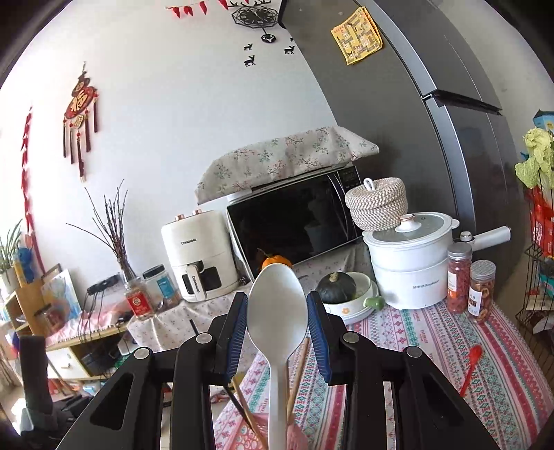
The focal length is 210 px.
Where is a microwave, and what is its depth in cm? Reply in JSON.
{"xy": [298, 217], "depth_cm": 64.3}
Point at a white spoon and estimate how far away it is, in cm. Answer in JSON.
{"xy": [277, 308], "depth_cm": 13.3}
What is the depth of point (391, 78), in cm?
46.1
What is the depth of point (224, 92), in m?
0.831
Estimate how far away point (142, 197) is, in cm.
82.0
